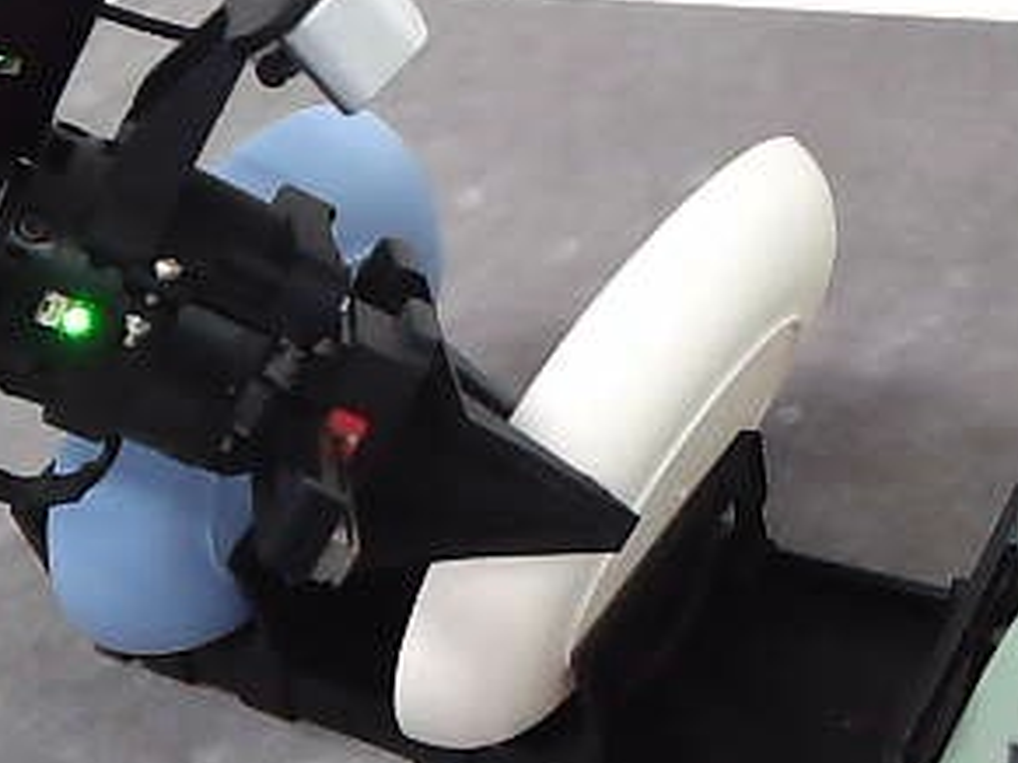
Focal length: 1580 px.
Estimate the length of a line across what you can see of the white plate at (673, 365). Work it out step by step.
Real size ≈ 19.5 cm
Edges: (410, 736), (813, 164)
Apparent size = √((813 - 410)² + (736 - 164)²) = 700 px
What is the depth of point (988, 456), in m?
0.561
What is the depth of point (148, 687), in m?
0.586
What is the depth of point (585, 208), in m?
0.754
